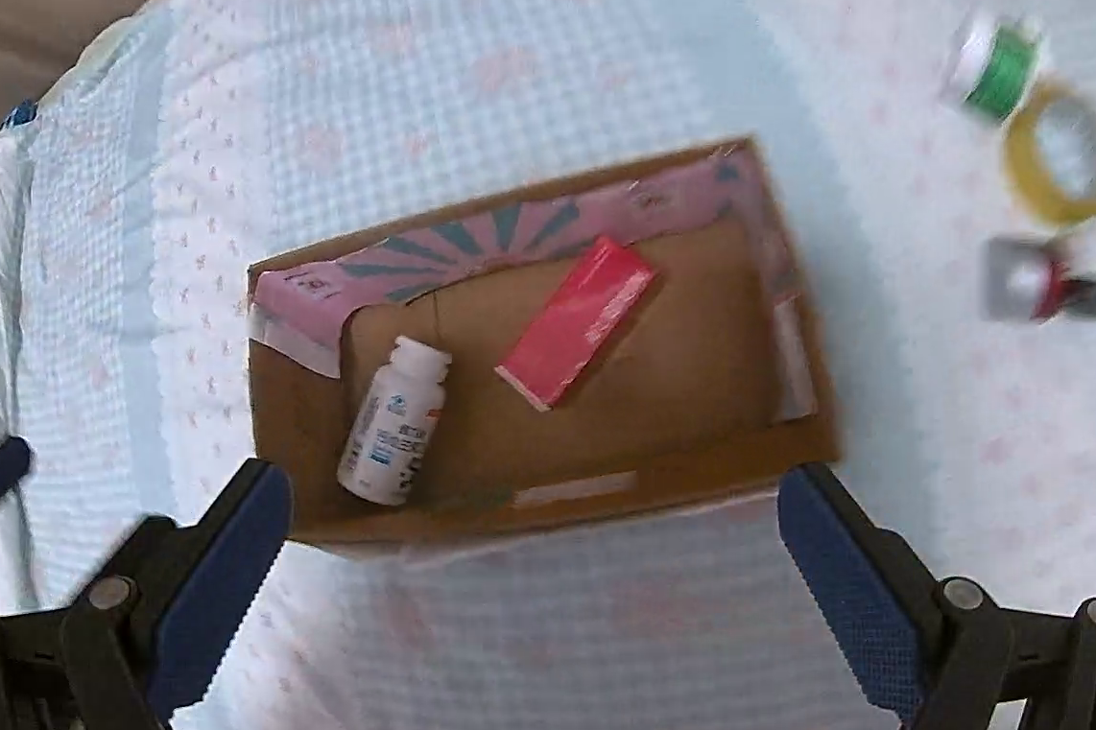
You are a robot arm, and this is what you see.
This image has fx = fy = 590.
<question>Pushing the green-banded white jar leftward: does that bring it nearer the image centre? Answer in JSON.</question>
<answer>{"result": "yes"}</answer>
<question>If your gaze crosses the photo side to side and lands on the white pill bottle at (394, 423) later than the green-banded white jar, which edge is it heading toward, right or left? Answer in JSON.</question>
<answer>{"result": "left"}</answer>
<question>Going from the top of the image toward the bottom, which do you get to later: the white pill bottle at (394, 423) or the green-banded white jar? Answer in JSON.</question>
<answer>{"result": "the white pill bottle"}</answer>
